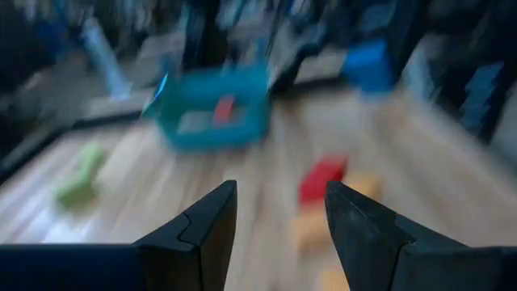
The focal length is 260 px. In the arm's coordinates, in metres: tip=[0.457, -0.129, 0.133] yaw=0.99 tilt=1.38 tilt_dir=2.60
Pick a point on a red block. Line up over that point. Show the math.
Red block: pixel (329, 170)
Where the gripper would land: below the picture
Error right in the picture ≈ 0.045 m
Error up in the picture ≈ 0.149 m
Picture right, in the arm's axes = (cos(yaw), sin(yaw)) = (cos(0.99), sin(0.99)) = (0.549, 0.836)
Picture up, in the arm's axes = (-sin(yaw), cos(yaw)) = (-0.836, 0.549)
Move = error right * picture right + error up * picture up = 0.045 * (0.549, 0.836) + 0.149 * (-0.836, 0.549) = (-0.100, 0.119) m
Target = tip + move = (0.457, -0.129) + (-0.100, 0.119) = (0.357, -0.010) m
Distance to move = sqrt((-0.100)^2 + 0.119^2) = 0.155 m
Lined up before the move (within 0.02 m)? 0.155 >= 0.02, so no
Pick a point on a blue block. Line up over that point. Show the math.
Blue block: pixel (367, 69)
Where the gripper would land: below the picture
Error right in the picture ≈ 0.079 m
Error up in the picture ≈ 0.136 m
Picture right, in the arm's axes = (cos(yaw), sin(yaw)) = (cos(0.99), sin(0.99)) = (0.549, 0.836)
Picture up, in the arm's axes = (-sin(yaw), cos(yaw)) = (-0.836, 0.549)
Move = error right * picture right + error up * picture up = 0.079 * (0.549, 0.836) + 0.136 * (-0.836, 0.549) = (-0.070, 0.141) m
Target = tip + move = (0.457, -0.129) + (-0.070, 0.141) = (0.387, 0.012) m
Distance to move = sqrt((-0.070)^2 + 0.141^2) = 0.157 m
Lined up before the move (within 0.02 m)? 0.157 >= 0.02, so no
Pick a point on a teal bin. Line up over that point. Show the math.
Teal bin: pixel (189, 93)
Where the gripper would land: below the picture
Error right in the picture ≈ -0.164 m
Error up in the picture ≈ 0.399 m
Picture right, in the arm's axes = (cos(yaw), sin(yaw)) = (cos(0.99), sin(0.99)) = (0.549, 0.836)
Picture up, in the arm's axes = (-sin(yaw), cos(yaw)) = (-0.836, 0.549)
Move = error right * picture right + error up * picture up = -0.164 * (0.549, 0.836) + 0.399 * (-0.836, 0.549) = (-0.424, 0.082) m
Target = tip + move = (0.457, -0.129) + (-0.424, 0.082) = (0.033, -0.047) m
Distance to move = sqrt((-0.424)^2 + 0.082^2) = 0.432 m
Lined up before the move (within 0.02 m)? 0.432 >= 0.02, so no
